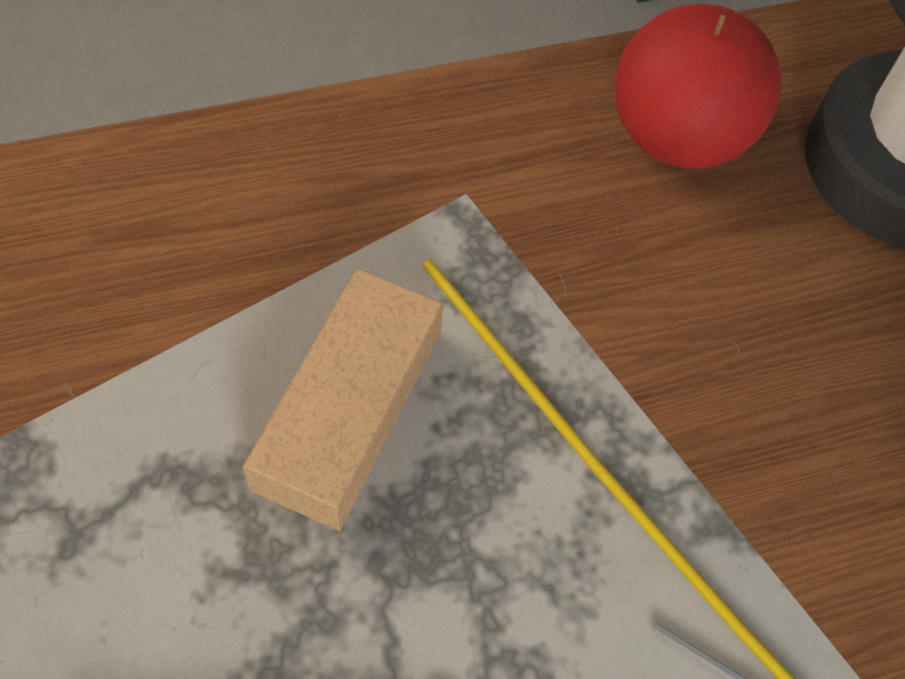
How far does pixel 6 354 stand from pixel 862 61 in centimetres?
44.5

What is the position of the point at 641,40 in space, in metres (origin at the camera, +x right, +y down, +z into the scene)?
(0.091, -0.144, 0.523)

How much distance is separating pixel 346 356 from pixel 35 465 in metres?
0.142

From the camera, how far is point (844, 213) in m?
0.547

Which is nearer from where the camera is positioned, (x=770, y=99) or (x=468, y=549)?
(x=468, y=549)

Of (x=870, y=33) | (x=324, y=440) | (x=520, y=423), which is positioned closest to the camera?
(x=324, y=440)

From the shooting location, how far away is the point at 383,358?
46.7cm

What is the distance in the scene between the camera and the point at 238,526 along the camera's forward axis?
0.459m

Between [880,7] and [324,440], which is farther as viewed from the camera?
[880,7]

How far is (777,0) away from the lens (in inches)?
65.09

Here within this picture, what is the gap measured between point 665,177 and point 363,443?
0.224 m

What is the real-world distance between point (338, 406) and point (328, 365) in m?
0.020

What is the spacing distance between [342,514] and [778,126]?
1.040ft

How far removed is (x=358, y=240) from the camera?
20.92 inches

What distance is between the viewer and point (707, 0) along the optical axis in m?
1.645

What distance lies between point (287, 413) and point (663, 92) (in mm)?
231

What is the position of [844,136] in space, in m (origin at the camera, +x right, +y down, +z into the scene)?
(0.193, -0.100, 0.535)

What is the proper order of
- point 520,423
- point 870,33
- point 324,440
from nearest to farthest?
point 324,440
point 520,423
point 870,33

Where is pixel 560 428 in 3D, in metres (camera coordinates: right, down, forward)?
(0.048, 0.040, 0.484)

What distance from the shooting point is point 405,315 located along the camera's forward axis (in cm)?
47.8

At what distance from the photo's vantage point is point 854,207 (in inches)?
21.24

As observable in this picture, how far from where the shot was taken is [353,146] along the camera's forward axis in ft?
1.832
